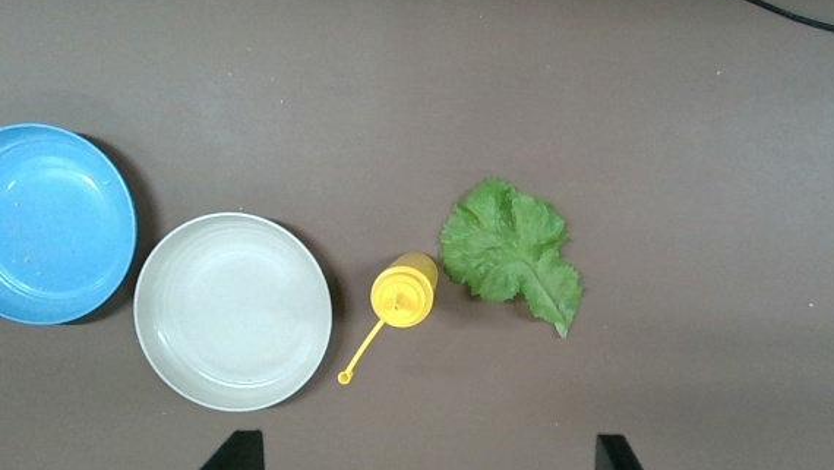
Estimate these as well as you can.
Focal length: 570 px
<question>need width of the lettuce leaf
In centimetres, please.</question>
<answer>14.3 centimetres</answer>
<question>Estimate the plate at (x=231, y=300)'s real width, not how big it looks in the image. In centimetres, please.</question>
<answer>19.5 centimetres</answer>
<question>What distance is there between the plate at (x=231, y=300) and the lettuce leaf at (x=502, y=239) in centimetres?</question>
<answer>28.1 centimetres</answer>
